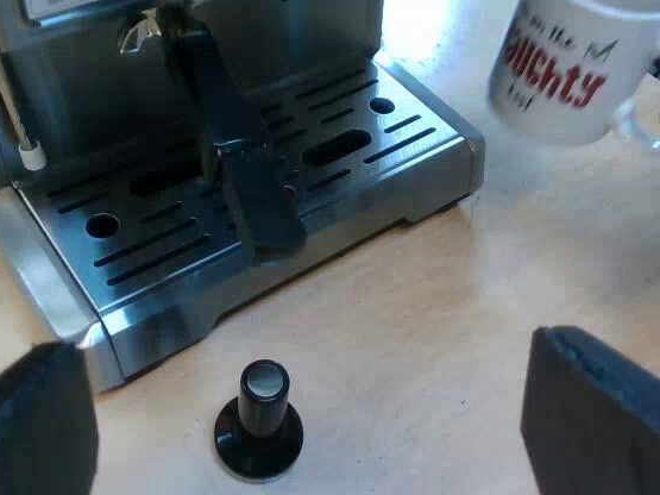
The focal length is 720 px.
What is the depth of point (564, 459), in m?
0.106
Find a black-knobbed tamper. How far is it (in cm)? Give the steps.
Location: (258, 421)
Opposite edges: (228, 402), (302, 443)
Size in the image = sqrt((302 - 228)**2 + (443 - 402)**2) = 85 px
Physical size ~ 4.7 cm
Distance = focal length * physical size / size in the image = 720 * 4.7 / 85 = 39.8 cm
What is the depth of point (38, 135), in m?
0.414
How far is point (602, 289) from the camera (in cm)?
50.2
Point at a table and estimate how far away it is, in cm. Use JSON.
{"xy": [434, 305], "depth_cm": 47.8}
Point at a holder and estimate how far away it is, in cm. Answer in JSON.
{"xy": [238, 168], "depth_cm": 27.1}
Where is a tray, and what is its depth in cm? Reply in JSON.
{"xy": [156, 240], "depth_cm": 42.0}
